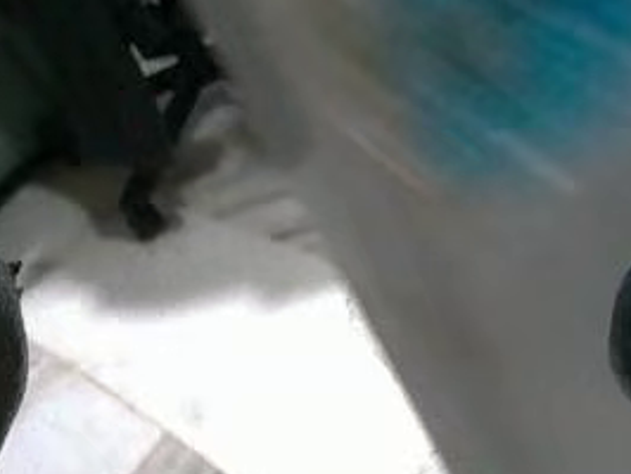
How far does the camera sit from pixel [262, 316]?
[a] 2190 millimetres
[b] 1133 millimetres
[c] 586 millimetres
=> b
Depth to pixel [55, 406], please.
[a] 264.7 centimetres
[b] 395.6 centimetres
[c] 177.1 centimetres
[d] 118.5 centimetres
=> d
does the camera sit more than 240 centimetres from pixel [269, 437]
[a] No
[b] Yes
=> a
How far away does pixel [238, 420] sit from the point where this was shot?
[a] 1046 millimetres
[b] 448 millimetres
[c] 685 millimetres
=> a
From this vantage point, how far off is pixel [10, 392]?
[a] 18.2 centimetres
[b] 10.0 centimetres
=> b
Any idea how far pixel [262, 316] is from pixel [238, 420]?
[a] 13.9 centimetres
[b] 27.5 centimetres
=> a
